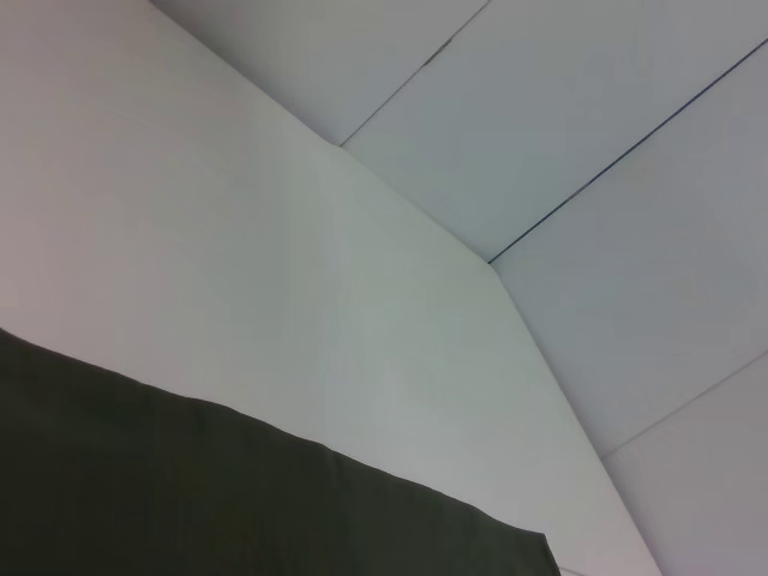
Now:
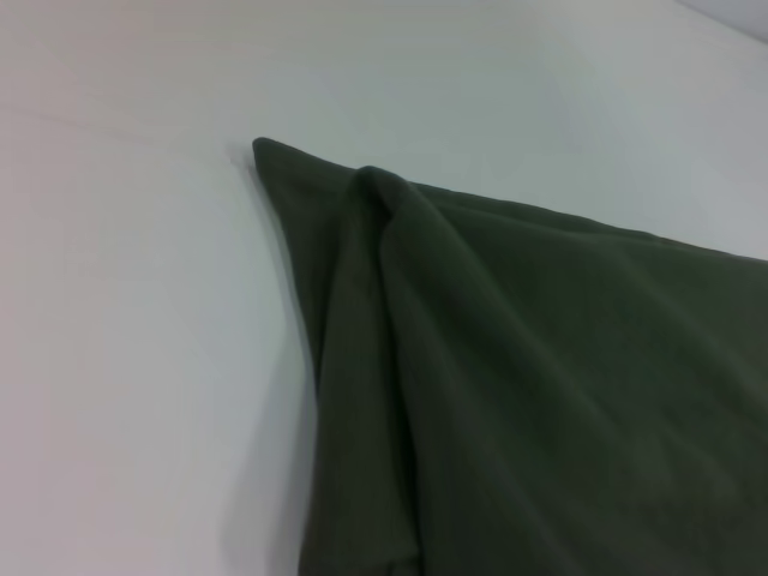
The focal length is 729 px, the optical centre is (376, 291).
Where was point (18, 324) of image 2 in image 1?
out of view
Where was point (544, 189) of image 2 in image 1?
[244, 399]
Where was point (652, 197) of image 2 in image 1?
[342, 412]
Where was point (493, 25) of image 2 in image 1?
[244, 215]
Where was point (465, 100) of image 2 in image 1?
[193, 295]
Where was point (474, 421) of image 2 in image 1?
out of view
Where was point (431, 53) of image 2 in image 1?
[173, 240]
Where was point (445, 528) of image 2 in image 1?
out of view
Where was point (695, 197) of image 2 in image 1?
[379, 413]
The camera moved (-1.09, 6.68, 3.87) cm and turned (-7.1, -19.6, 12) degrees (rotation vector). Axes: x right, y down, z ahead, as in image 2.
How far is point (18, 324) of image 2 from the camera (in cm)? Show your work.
Same point in image 1: out of view, so can't triangulate
Estimated depth ≈ 21.0 cm
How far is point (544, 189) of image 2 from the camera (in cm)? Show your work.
Same point in image 1: (244, 399)
Lens distortion: small
Corrected for the turn = (244, 399) rotated by (7.1, 19.6, -12) degrees = (510, 306)
Shift in y = 306 - 189 = 117 px
Pixels from centre = 306 - 291 = 15 px
Depth = (focal length · move down - pixels from centre · move ahead) / shift = (729 · 6.68 - 15 · 3.87) / 117 = (4869.72 - 58.05) / 117 = 4811.67 / 117 = 41.1 cm
